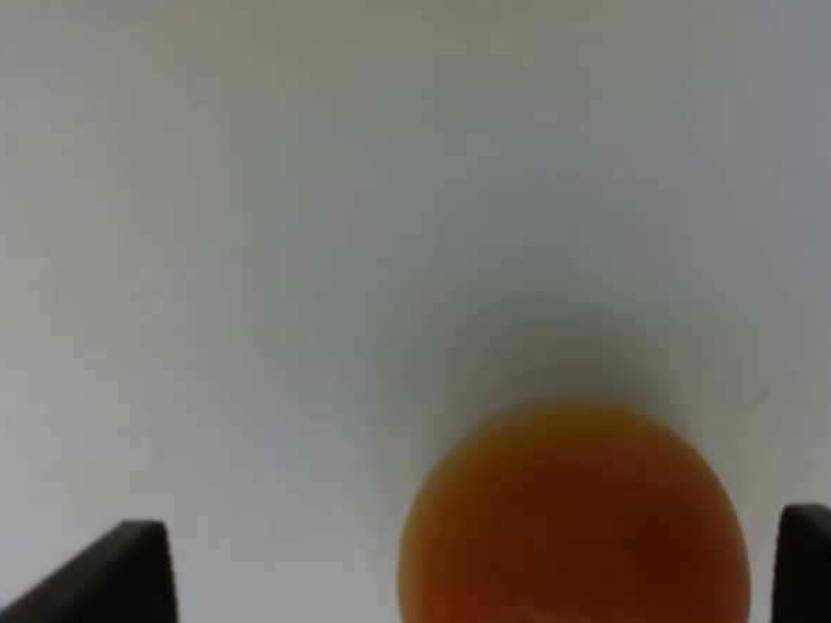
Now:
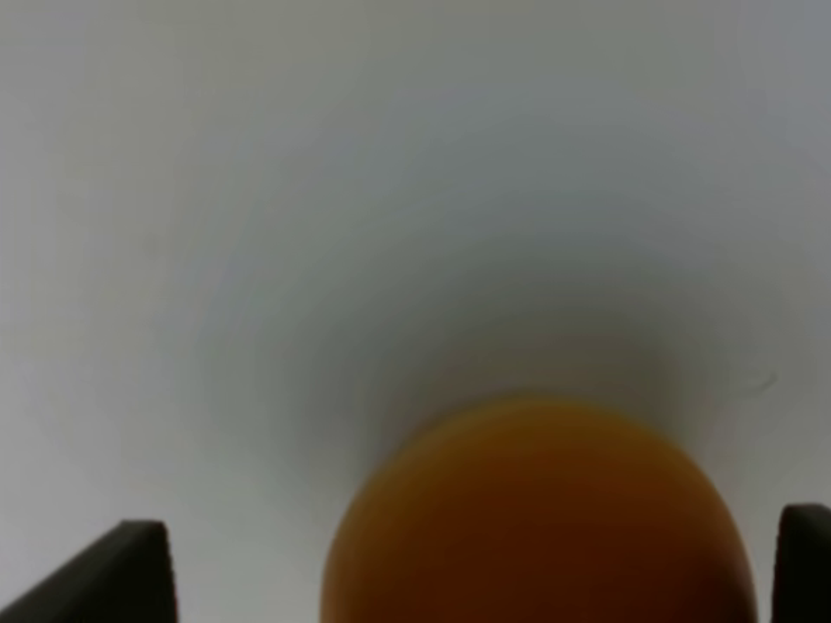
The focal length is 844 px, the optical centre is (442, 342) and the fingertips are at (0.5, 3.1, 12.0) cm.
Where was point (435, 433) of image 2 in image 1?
[485, 430]
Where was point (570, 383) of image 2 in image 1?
[591, 393]
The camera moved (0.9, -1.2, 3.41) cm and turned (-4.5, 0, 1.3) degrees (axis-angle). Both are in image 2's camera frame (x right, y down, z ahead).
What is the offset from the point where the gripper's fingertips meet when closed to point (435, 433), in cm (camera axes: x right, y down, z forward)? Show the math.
Match in image 1: (485, 430)
Lens distortion: small
Corrected for the turn = (485, 430) rotated by (4.5, 0, -1.3) degrees = (486, 362)
Shift in y = 362 - 433 = -71 px
Pixels from centre = 362 - 342 = 20 px
Depth = (focal length · move down - pixels from centre · move ahead) / shift = (844 · (-1.2) - 20 · 3.41) / (-71) = (-1012.8 - 68.2) / (-71) = -1081 / (-71) = 15.2 cm
Right of the camera = (x - centre x) · depth / focal length = (435 - 442) · 15.2 / 844 = -0.1 cm
Down from the camera = (y - centre y) · depth / focal length = (433 - 342) · 15.2 / 844 = 1.6 cm
Offset = (right, down, depth) - fingertips = (-0.1, 1.6, 15.2) - (0.5, 3.1, 12.0) = (-0.6, -1.5, 3.2) cm
Between the fingers? no
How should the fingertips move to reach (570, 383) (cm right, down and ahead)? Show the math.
Match in image 1: (591, 393)
Lens distortion: small
Corrected for the turn = (591, 393) rotated by (4.5, 0, -1.3) degrees = (591, 323)
Shift in y = 323 - 383 = -60 px
Pixels from centre = 323 - 342 = -19 px
Depth = (focal length · move down - pixels from centre · move ahead) / shift = (844 · (-1.2) - (-19) · 3.41) / (-60) = (-1012.8 - (-64.79)) / (-60) = -948.01 / (-60) = 15.8 cm
Right of the camera = (x - centre x) · depth / focal length = (570 - 442) · 15.8 / 844 = 2.4 cm
Down from the camera = (y - centre y) · depth / focal length = (383 - 342) · 15.8 / 844 = 0.8 cm
Offset = (right, down, depth) - fingertips = (2.4, 0.8, 15.8) - (0.5, 3.1, 12.0) = (1.9, -2.3, 3.8) cm
Between the fingers? no
